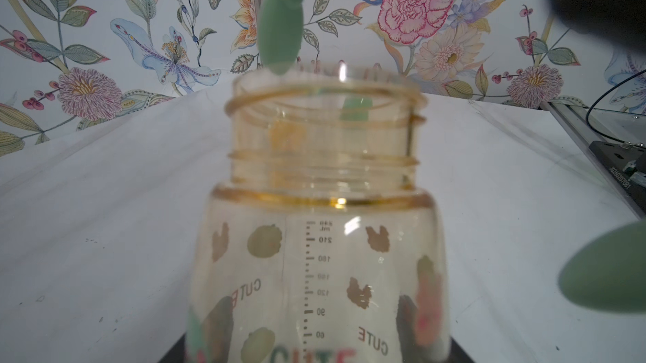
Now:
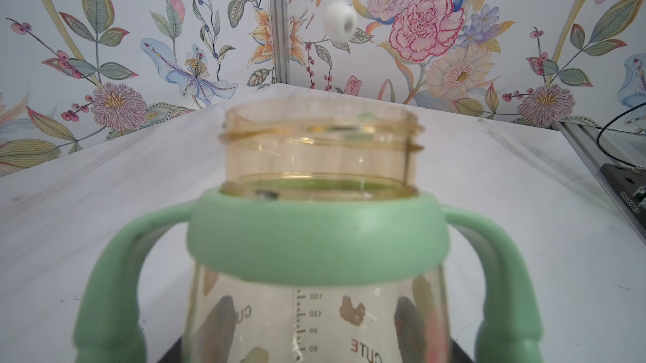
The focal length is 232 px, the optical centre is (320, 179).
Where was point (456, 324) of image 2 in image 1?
[455, 306]
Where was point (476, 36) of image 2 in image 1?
[466, 16]
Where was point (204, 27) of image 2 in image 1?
[181, 8]
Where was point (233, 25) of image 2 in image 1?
[214, 6]
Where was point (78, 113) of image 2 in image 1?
[42, 100]
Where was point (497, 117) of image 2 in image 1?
[487, 99]
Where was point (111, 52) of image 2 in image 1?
[77, 33]
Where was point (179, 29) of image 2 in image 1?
[154, 9]
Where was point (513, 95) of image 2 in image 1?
[503, 76]
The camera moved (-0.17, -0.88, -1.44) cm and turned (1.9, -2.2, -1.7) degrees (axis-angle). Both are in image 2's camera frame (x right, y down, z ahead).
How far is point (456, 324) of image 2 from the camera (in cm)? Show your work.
In image 1: (455, 306)
Lens distortion: small, but non-square pixels can throw off triangulation
Depth by eye ≈ 16.6 cm
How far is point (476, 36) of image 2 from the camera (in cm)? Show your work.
In image 1: (466, 16)
Lens distortion: small, but non-square pixels can throw off triangulation
Depth by eye ≈ 50.8 cm
